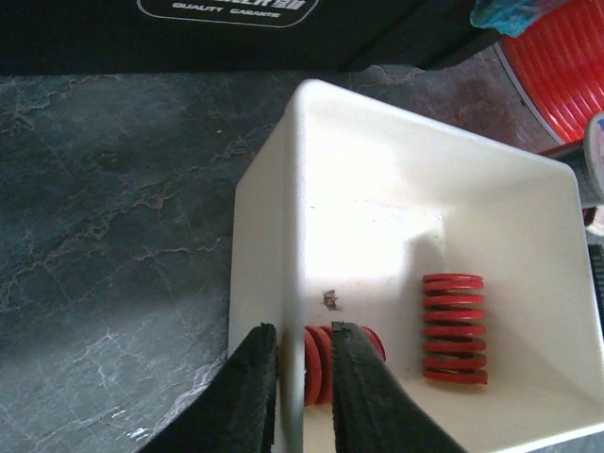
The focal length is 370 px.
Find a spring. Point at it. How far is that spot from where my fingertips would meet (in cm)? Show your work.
Where the fingertips would meet: pixel (310, 359), depth: about 9.5 cm
Spring: pixel (454, 359), depth: about 16.7 cm
Forward = object depth - fingertip depth = 16.7 - 9.5 = 7.2 cm
Right of the fingertips: about 6.6 cm
Down from the fingertips: about 2.5 cm
Straight-line distance = sqrt(forward^2 + right^2 + down^2) = sqrt(7.2^2 + 6.6^2 + 2.5^2) = 10.1 cm
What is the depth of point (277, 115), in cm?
18.4
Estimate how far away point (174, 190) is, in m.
0.152
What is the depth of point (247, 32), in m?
0.142
